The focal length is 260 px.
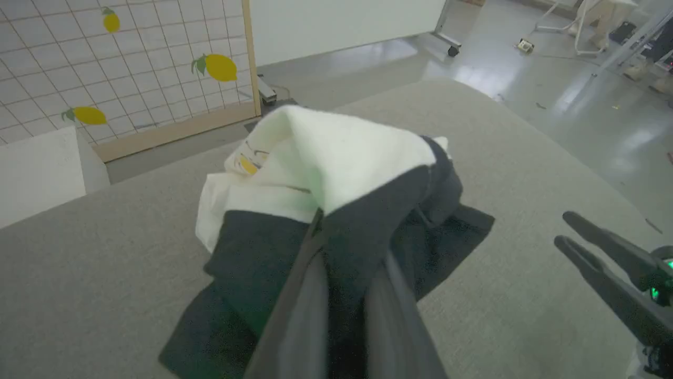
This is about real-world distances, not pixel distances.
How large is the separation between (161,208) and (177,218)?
0.022 meters

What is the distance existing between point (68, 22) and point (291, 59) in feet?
2.569

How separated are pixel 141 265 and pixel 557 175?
1.937 feet

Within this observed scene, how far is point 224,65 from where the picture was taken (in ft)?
2.369

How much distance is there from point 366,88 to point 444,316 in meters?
1.074

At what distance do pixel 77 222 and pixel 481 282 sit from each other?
0.411 meters

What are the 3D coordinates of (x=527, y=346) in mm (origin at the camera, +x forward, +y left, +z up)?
(240, -187, -162)

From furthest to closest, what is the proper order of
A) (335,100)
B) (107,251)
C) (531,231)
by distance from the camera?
(335,100)
(531,231)
(107,251)

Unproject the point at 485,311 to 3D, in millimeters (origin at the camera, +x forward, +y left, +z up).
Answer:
(254, -152, -132)

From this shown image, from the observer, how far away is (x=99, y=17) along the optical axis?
50.3cm

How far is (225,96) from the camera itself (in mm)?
793

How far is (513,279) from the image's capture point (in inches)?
11.15

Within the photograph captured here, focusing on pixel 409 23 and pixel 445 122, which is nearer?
pixel 445 122

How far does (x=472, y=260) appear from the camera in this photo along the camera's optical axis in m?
0.288

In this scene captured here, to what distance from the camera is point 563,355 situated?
0.794 ft

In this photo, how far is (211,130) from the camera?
2.764 feet

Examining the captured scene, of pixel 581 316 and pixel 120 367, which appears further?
pixel 581 316

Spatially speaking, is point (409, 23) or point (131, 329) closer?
point (131, 329)

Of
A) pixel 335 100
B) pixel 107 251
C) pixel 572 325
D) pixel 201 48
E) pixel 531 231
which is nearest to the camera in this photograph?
pixel 107 251

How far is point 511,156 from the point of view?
17.42 inches

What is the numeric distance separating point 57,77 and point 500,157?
0.915 m

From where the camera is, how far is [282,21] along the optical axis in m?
0.908

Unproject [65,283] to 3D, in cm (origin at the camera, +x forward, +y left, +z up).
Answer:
(20.1, 22.1, -8.5)
